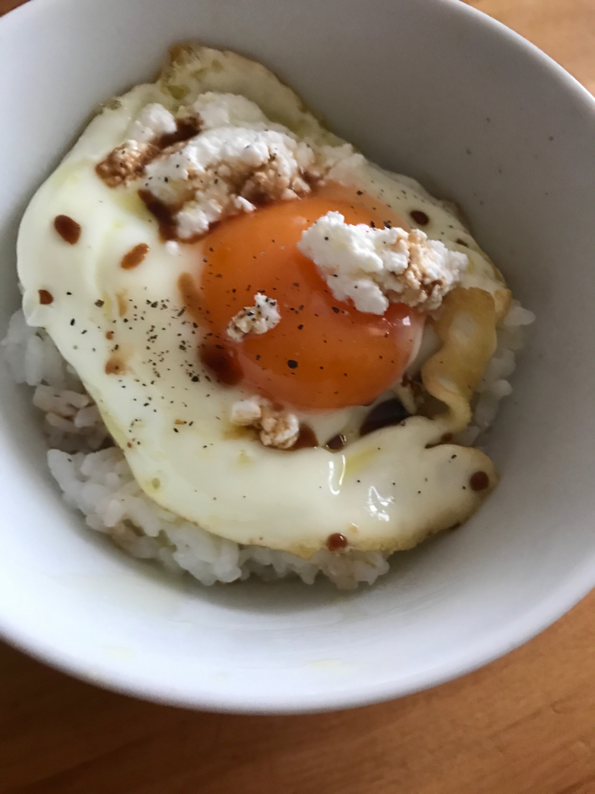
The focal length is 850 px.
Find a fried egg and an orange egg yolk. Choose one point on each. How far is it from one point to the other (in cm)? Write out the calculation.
Fried egg: pixel (200, 263), depth: about 16.4 cm
Orange egg yolk: pixel (306, 309), depth: about 16.1 cm
Offset across the image: about 2.2 cm
Depth offset = 16.4 - 16.1 = 0.3 cm
Straight-line distance = sqrt(offset across the image^2 + depth offset^2) = sqrt(2.2^2 + 0.3^2) = 2.2 cm
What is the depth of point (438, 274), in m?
0.16
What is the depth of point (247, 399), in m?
0.16
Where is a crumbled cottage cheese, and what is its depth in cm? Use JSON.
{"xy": [215, 161], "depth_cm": 16.6}
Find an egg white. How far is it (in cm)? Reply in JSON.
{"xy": [169, 342], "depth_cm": 16.2}
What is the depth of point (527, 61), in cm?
15.6
